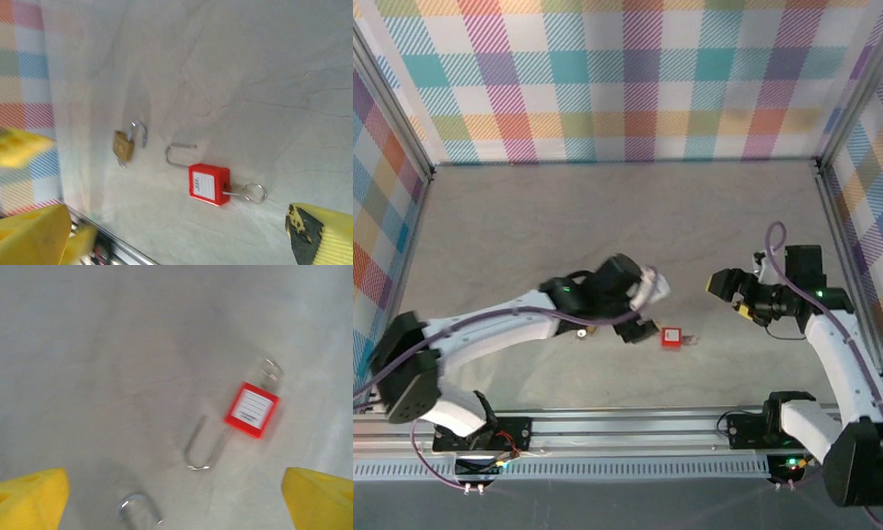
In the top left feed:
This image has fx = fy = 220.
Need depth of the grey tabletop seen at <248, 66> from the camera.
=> About 21.3 cm.
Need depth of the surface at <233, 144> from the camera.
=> About 23.4 cm.
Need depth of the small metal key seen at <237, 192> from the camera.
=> About 23.6 cm.
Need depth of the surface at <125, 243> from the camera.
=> About 44.1 cm.
